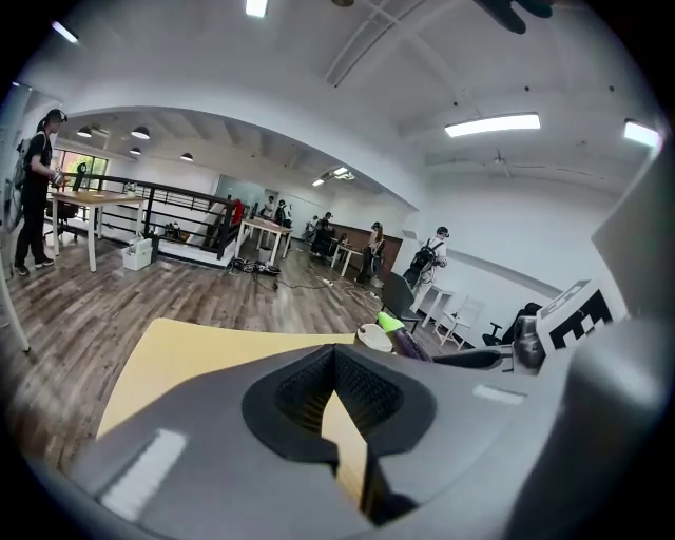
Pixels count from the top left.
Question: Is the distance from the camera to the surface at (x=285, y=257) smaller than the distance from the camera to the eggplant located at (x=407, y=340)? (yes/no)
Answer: no

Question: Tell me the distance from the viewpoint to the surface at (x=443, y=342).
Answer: 216 cm

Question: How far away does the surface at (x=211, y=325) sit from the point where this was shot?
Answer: 111 cm

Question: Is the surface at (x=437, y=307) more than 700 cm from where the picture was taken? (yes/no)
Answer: no

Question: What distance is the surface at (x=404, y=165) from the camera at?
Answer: 292 cm

